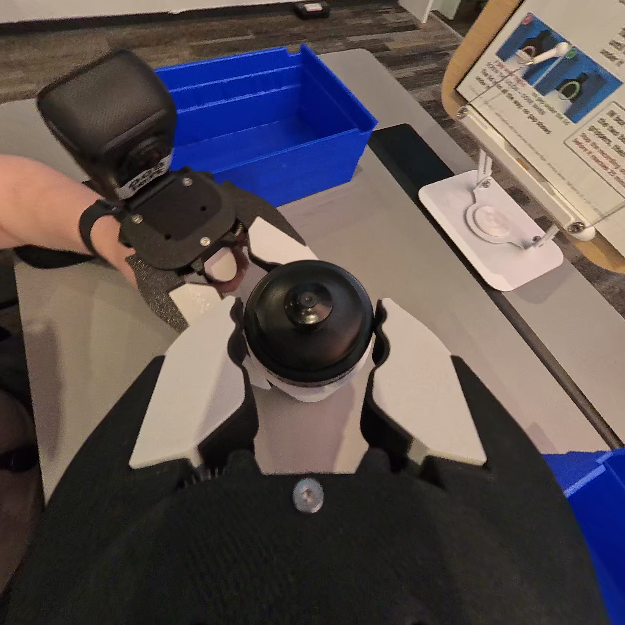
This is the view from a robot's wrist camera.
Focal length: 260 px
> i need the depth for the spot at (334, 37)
Approximately 212.3 cm.
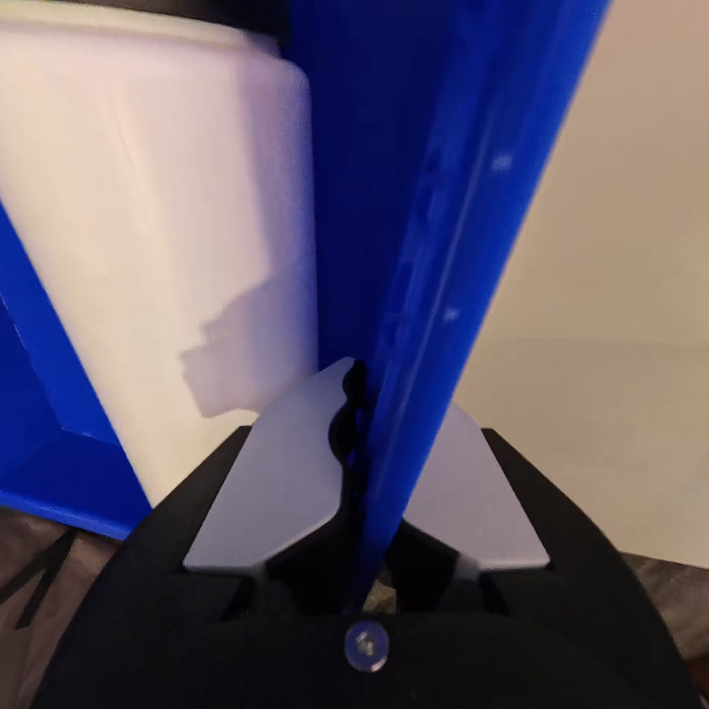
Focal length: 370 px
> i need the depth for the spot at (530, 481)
Approximately 7.7 cm.
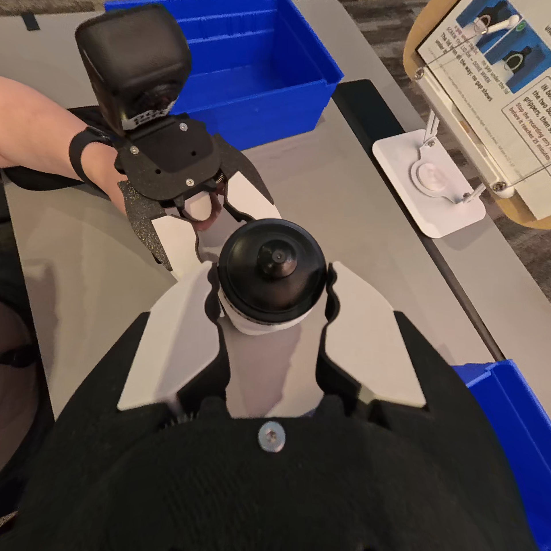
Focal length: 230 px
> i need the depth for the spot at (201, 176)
Approximately 18.0 cm.
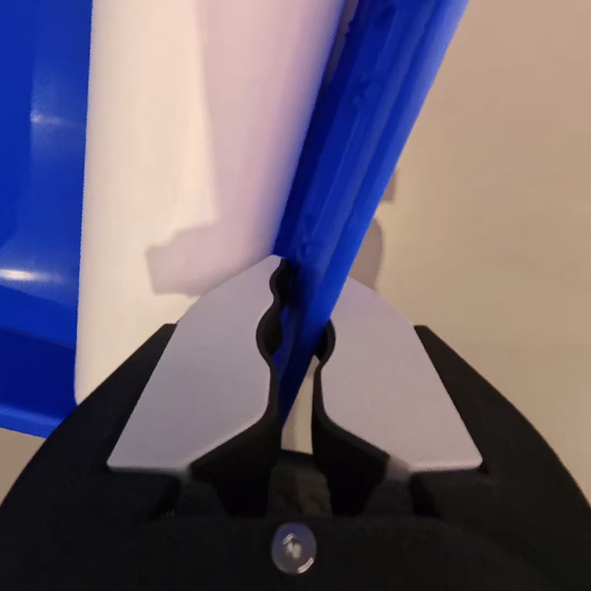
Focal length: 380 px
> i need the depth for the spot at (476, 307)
Approximately 20.9 cm.
